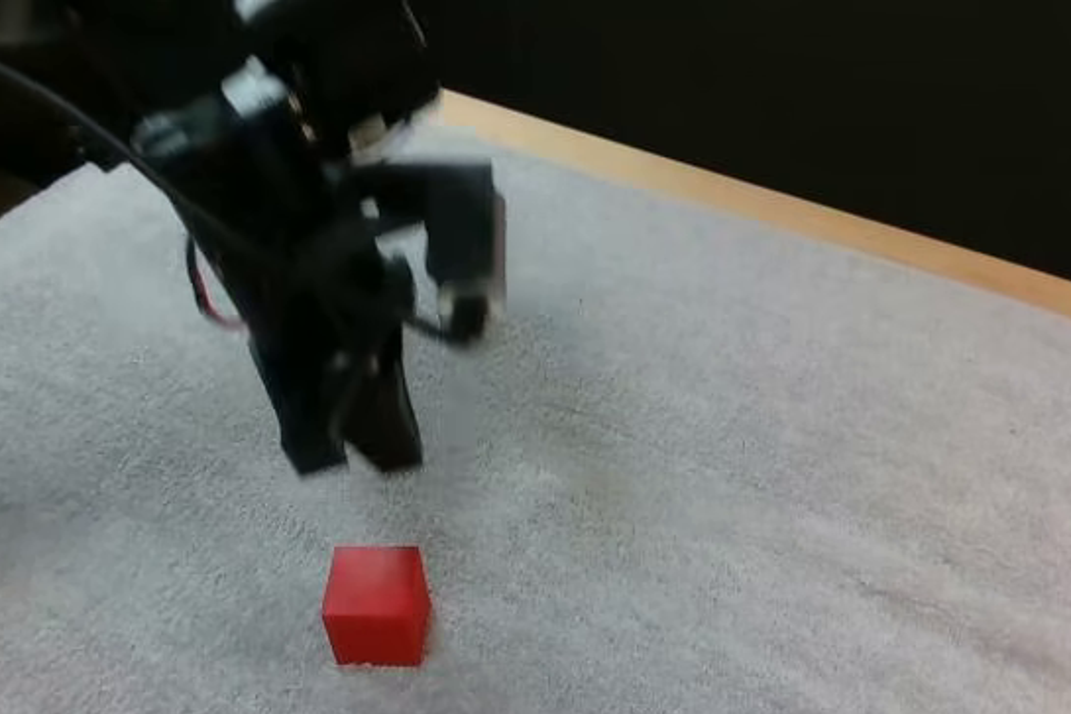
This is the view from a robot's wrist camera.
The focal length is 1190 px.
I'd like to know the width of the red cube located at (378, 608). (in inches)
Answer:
around 1.9 inches
